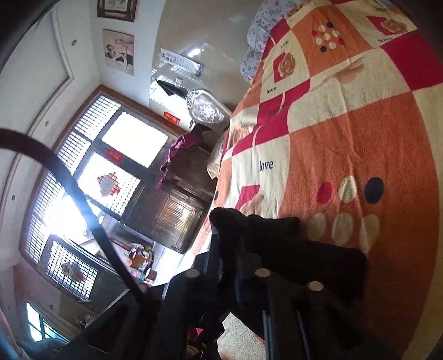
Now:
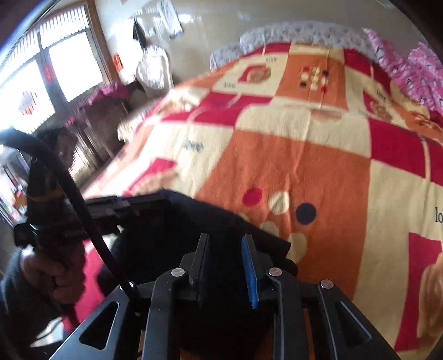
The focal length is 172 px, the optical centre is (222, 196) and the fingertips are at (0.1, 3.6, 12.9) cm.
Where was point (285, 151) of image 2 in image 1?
[336, 133]
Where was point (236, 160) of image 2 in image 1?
[302, 162]
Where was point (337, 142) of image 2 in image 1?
[374, 93]
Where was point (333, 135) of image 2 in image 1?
[366, 89]
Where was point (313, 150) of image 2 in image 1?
[359, 117]
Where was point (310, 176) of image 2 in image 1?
[368, 147]
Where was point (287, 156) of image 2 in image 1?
[340, 136]
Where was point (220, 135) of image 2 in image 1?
[281, 145]
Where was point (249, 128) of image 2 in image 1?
[299, 126]
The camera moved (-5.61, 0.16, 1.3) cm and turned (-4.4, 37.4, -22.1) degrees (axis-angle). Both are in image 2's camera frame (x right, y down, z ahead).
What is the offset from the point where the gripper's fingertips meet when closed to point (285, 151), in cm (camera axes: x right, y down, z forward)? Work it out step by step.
Match in image 1: (336, 133)
Lens distortion: too large to triangulate
Estimated depth ≈ 25.1 cm
Right of the camera ≈ 9.8 cm
Down from the camera ≈ -7.1 cm
From the fingertips = (right, down, depth) - fingertips = (9.8, -7.1, 25.1) - (0.1, 3.6, 12.9) = (9.7, -10.7, 12.2) cm
Would the fingertips close on that exact spot? no
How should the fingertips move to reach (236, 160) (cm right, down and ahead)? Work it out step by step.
Match in image 1: (302, 162)
Lens distortion: too large to triangulate
Estimated depth ≈ 28.0 cm
Right of the camera ≈ 2.4 cm
Down from the camera ≈ -6.1 cm
From the fingertips = (right, down, depth) - fingertips = (2.4, -6.1, 28.0) - (0.1, 3.6, 12.9) = (2.3, -9.7, 15.1) cm
Would the fingertips close on that exact spot? no
